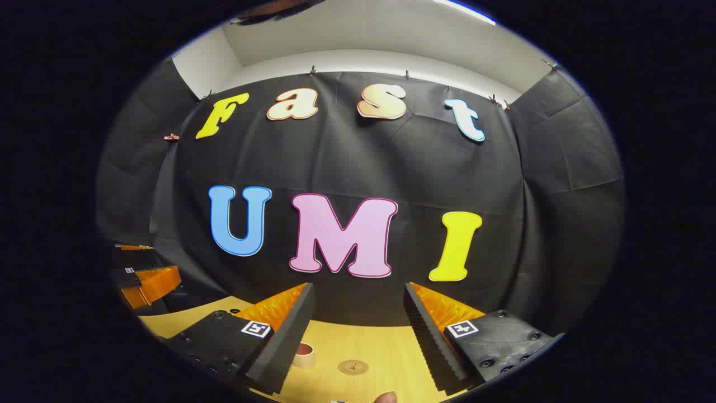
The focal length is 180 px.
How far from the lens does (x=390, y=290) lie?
576 millimetres

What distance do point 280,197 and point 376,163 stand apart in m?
0.370

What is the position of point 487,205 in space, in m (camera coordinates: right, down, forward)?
(0.516, -0.005, 0.587)

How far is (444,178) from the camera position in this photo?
59.4 cm

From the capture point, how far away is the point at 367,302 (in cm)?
57.4

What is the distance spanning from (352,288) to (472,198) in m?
0.586

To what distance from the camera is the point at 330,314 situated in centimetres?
57.5

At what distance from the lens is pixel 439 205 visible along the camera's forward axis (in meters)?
0.590

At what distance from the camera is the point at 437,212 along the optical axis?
0.589 meters

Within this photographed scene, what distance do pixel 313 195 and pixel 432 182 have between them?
42.2 cm

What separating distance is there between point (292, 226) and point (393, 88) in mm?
778

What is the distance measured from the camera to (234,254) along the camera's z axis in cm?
58.1

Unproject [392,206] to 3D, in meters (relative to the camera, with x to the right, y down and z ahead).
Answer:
(0.113, 0.002, 0.594)

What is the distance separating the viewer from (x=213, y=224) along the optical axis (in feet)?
1.903

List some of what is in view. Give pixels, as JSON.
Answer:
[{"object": "cup", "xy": [306, 356]}, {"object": "round wooden coaster", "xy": [353, 367]}]
